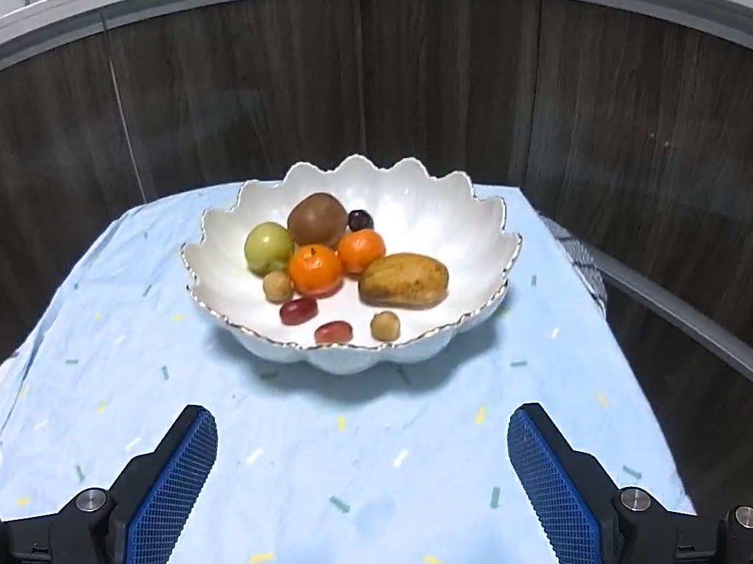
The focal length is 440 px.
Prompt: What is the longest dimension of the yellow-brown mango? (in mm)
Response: Best guess, 73mm.

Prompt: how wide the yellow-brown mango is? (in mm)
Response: I'd estimate 47mm.

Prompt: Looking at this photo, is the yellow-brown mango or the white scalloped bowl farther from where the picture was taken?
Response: The white scalloped bowl is further away.

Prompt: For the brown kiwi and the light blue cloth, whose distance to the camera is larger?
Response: The brown kiwi lies farther out.

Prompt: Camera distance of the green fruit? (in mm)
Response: It's about 389mm away.

